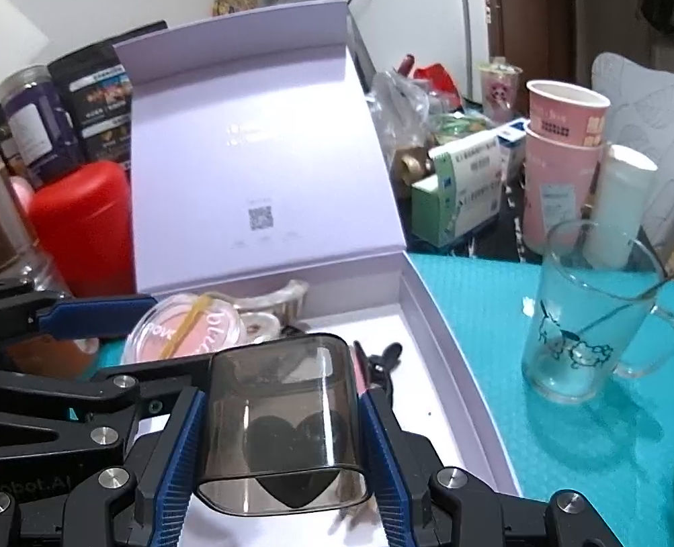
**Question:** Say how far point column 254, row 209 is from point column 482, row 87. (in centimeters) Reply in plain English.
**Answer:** Around 59.3 centimetres, point to point.

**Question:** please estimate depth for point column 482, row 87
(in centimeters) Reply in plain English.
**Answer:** The camera is 69.9 centimetres from point column 482, row 87.

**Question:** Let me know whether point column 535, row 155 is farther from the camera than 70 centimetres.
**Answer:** No.

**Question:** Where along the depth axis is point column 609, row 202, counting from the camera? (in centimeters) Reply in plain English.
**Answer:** It's 34.5 centimetres away.

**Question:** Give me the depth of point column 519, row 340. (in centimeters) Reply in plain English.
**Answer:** 31.5 centimetres.

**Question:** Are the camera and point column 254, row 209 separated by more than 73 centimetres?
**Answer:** No.

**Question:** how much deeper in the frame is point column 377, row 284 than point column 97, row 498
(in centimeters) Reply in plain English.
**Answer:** Close to 28.5 centimetres.

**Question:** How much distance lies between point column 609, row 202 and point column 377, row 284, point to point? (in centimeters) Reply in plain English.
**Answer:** Straight line: 25.5 centimetres.

